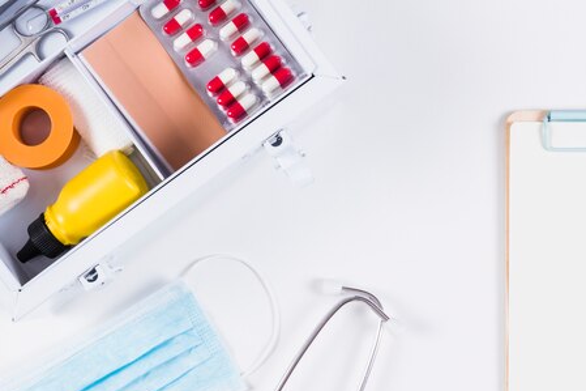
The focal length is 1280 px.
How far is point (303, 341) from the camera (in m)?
0.946
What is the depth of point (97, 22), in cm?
84.1
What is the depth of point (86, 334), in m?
0.942
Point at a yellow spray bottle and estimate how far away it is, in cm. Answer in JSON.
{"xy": [85, 205], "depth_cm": 84.4}
